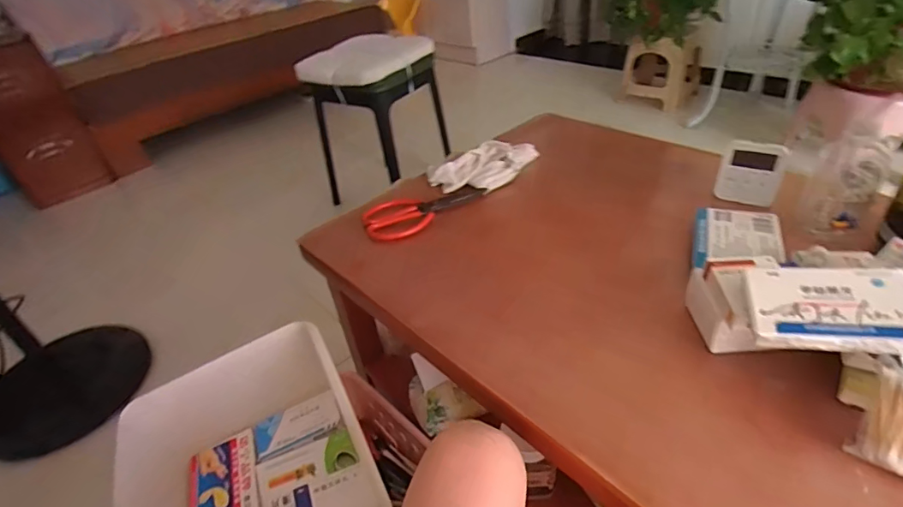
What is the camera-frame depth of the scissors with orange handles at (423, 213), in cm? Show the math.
Edge pixels: (363, 228), (485, 192)
Actual size parallel to the image plane ≈ 19.6 cm
Size in pixels = sqrt((485 - 363)^2 + (228 - 192)^2) = 127 px
Focal length ≈ 480 px
Depth = focal length * actual size / size in pixels = 480 * 19.6 / 127 = 74.1 cm
